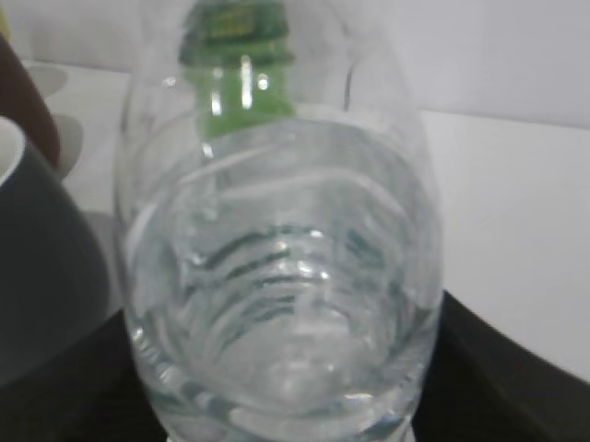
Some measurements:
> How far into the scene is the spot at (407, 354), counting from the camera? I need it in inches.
Approx. 4.2 in
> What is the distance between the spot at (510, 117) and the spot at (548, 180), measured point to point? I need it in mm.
Approx. 71 mm
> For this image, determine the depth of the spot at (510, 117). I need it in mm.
Approx. 285 mm
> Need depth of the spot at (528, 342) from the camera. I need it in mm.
Approx. 168 mm
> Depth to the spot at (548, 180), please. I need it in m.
Approx. 0.229 m
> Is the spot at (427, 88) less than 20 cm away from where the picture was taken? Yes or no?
No
